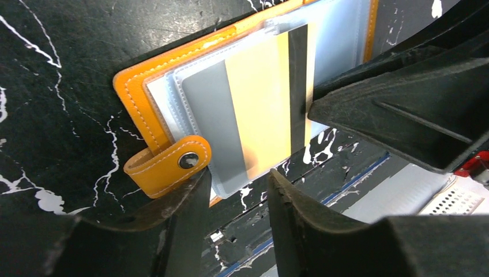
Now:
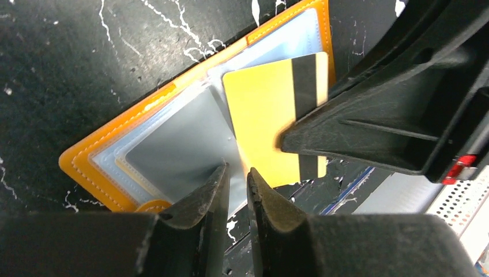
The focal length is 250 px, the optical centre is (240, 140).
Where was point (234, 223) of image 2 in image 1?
[249, 190]
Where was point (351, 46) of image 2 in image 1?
[387, 34]
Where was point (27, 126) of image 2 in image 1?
[91, 34]
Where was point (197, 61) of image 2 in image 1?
[255, 10]
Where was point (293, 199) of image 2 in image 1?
[303, 179]
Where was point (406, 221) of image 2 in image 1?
on the gripper
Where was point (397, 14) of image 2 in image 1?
[432, 12]
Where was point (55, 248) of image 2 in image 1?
on the gripper
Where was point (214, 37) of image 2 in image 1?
out of view
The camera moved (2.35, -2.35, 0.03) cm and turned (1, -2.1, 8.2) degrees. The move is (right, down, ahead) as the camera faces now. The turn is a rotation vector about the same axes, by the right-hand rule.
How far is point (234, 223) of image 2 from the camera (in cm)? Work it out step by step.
Match in image 1: (249, 190)
Lens distortion: small
With the camera's turn undone = (249, 190) rotated by (-1, 2.1, -8.2) degrees = (266, 192)
Parallax in x = 266 - 234 = 32 px
Pixels from centre = 266 - 240 = 26 px
Depth = (focal length × move right - pixels from centre × move ahead) / parallax = (250 × 2.35 - 26 × 0.03) / 32 = (587.5 - 0.78) / 32 = 586.72 / 32 = 18.3 cm
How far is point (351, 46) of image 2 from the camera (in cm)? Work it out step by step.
Match in image 1: (387, 34)
Lens distortion: small
With the camera's turn undone = (387, 34) rotated by (-1, 2.1, -8.2) degrees = (382, 16)
Parallax in x = 382 - 351 = 31 px
Pixels from centre = 382 - 240 = 142 px
Depth = (focal length × move right - pixels from centre × move ahead) / parallax = (250 × 2.35 - 142 × 0.03) / 31 = (587.5 - 4.26) / 31 = 583.24 / 31 = 18.8 cm
